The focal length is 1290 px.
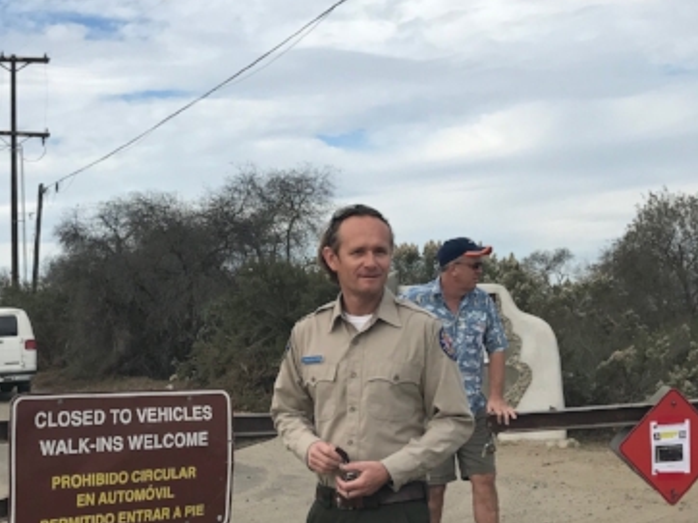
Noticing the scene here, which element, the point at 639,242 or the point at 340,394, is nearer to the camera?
the point at 340,394

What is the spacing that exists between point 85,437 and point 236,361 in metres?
14.9

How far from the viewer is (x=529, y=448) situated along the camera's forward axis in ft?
44.2

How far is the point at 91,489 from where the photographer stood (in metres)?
5.84

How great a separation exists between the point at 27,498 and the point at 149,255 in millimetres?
22122

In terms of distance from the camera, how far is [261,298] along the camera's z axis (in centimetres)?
2098

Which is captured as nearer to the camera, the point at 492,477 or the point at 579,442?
the point at 492,477

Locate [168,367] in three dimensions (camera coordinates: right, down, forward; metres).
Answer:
(-3.79, 2.23, 26.77)

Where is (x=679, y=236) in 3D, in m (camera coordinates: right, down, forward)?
(7.34, -0.53, 29.66)

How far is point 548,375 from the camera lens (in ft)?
45.2

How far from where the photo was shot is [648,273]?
29.1m

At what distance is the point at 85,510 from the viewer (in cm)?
581

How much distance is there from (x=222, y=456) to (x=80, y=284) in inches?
875

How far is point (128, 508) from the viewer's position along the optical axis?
5.95 meters

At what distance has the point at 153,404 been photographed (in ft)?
19.9

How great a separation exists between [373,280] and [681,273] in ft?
86.9

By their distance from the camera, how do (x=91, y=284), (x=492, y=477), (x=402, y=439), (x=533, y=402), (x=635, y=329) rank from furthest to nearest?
1. (x=91, y=284)
2. (x=635, y=329)
3. (x=533, y=402)
4. (x=492, y=477)
5. (x=402, y=439)

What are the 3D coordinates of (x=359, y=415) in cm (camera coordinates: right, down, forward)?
(3, 45, 376)

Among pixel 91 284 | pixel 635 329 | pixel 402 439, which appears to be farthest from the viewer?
pixel 91 284

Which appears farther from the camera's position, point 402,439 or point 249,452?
point 249,452

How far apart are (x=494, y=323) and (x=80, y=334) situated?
22.0 metres

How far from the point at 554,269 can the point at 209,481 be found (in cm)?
2708

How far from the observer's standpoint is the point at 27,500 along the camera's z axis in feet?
18.5
